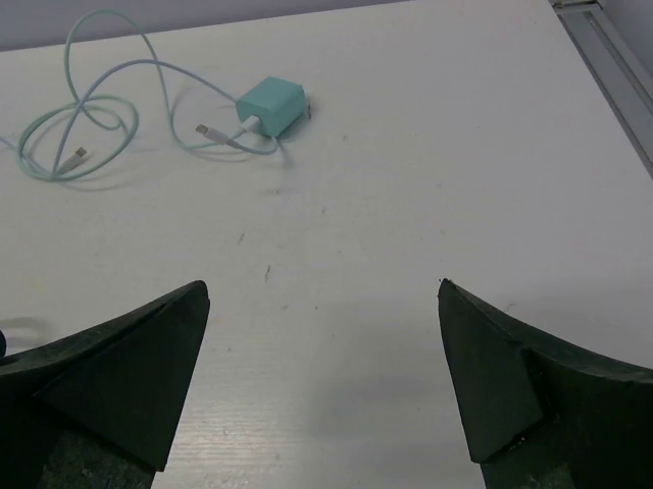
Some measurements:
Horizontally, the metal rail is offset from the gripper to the right.
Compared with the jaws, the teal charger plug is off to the left.
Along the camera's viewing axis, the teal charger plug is 12.6 inches out.
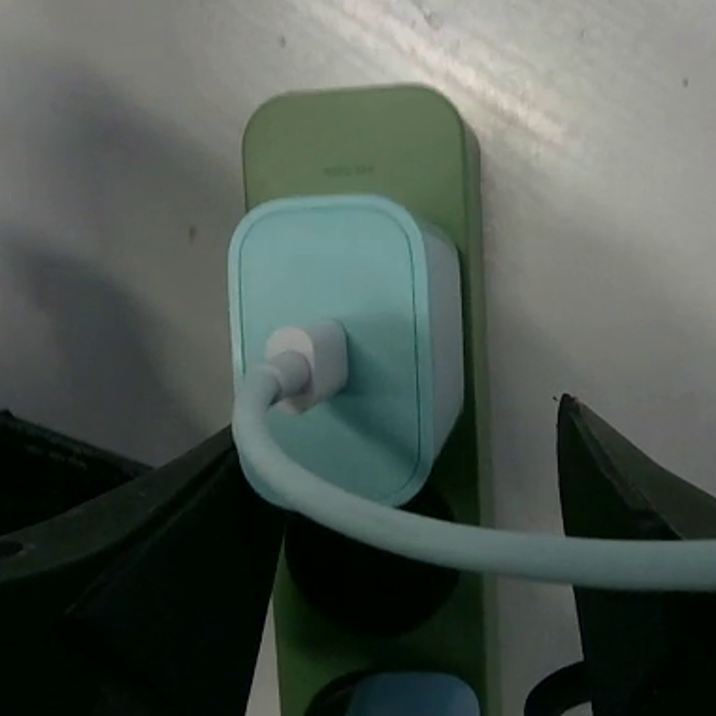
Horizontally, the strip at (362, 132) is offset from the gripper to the left.
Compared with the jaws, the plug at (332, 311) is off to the left.
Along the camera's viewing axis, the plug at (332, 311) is 3.9 inches out.
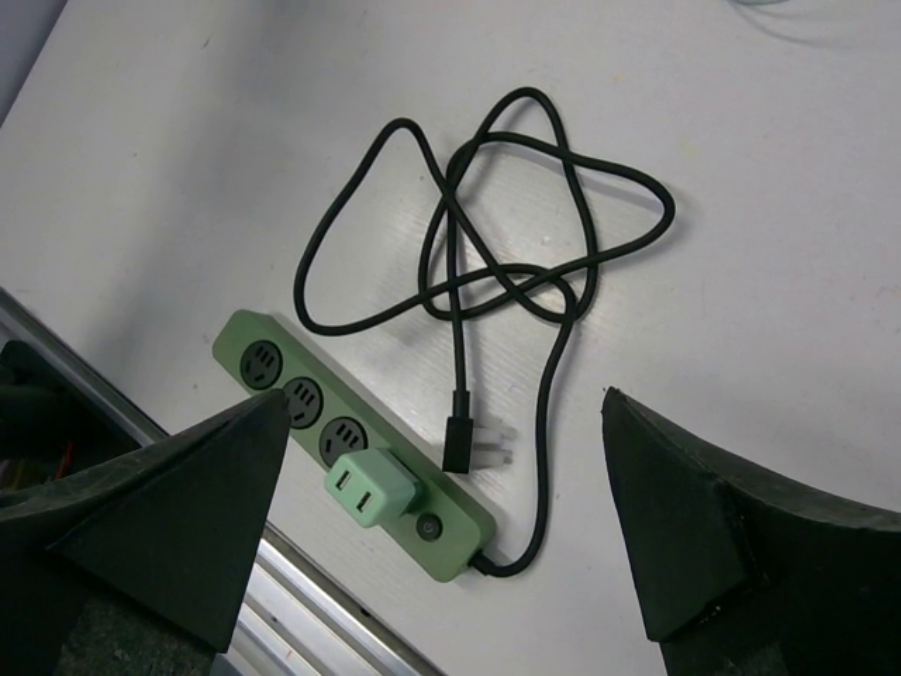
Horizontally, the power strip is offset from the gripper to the left.
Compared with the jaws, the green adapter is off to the left.
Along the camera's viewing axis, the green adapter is 12.1 inches out.
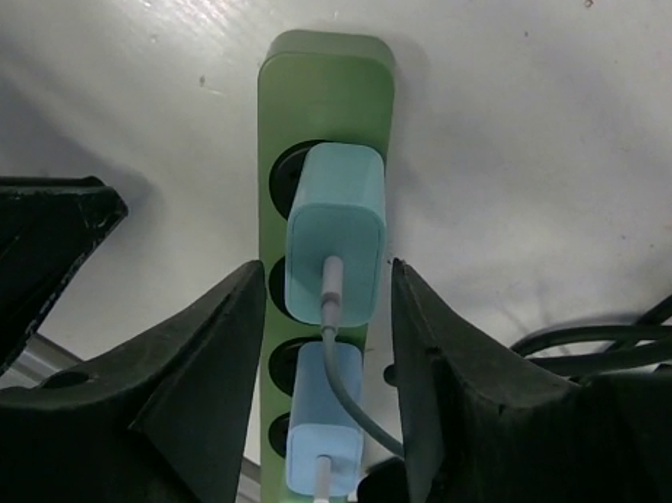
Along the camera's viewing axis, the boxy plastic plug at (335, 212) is 6.1 inches out.
